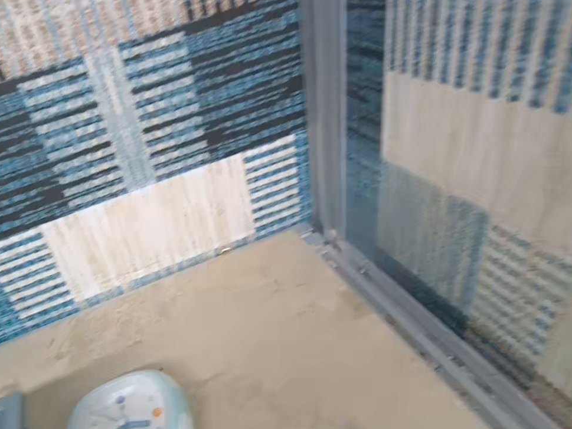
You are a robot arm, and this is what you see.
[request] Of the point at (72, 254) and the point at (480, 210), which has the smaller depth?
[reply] The point at (480, 210) is the nearer one.
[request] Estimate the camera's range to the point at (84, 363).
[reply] It's roughly 383 mm from the lens.
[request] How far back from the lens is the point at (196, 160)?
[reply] Close to 477 mm.
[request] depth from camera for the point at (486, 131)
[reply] 328 mm or so.
